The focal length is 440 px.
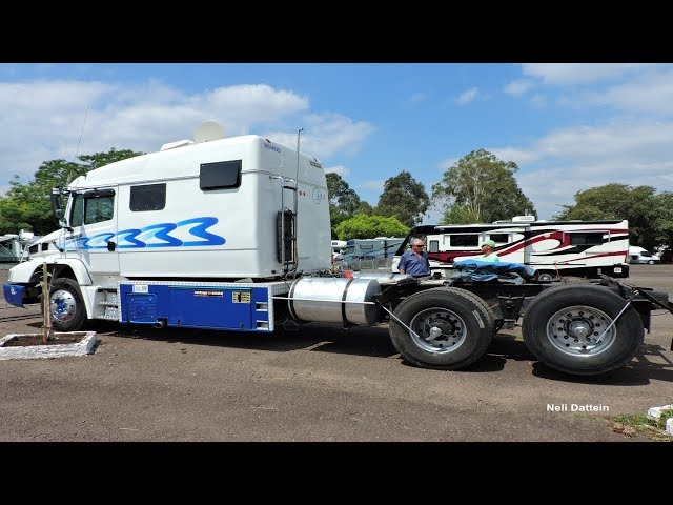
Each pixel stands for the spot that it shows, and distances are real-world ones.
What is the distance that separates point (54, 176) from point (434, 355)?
38.2 metres

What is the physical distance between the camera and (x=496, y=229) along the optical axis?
17562 millimetres

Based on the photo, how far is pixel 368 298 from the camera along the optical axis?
247 inches

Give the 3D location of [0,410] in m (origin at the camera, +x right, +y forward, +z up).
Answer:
(-3.46, 4.57, -1.63)

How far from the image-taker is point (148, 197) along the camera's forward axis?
7582 millimetres

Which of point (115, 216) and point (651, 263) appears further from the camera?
point (651, 263)

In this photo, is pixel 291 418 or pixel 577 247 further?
pixel 577 247

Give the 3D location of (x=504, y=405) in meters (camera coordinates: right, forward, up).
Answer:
(1.71, 4.54, -1.56)

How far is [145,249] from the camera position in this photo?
763 centimetres

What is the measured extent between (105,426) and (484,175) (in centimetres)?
5377

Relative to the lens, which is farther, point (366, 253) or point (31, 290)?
point (366, 253)

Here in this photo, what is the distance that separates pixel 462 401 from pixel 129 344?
5676mm

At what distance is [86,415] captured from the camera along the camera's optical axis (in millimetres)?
4410

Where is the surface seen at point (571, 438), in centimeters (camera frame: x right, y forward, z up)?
(200, 378, -158)

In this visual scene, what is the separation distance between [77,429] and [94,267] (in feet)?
15.9

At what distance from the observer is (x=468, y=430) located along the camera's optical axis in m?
3.96

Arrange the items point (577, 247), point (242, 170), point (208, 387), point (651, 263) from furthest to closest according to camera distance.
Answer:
point (651, 263), point (577, 247), point (242, 170), point (208, 387)

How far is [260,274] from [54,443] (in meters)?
3.59

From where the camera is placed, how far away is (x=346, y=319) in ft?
20.9

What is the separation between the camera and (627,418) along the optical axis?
4.12 meters

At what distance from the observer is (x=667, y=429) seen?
3770mm

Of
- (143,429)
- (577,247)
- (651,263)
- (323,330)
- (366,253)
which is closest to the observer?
(143,429)

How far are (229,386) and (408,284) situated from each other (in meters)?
2.75
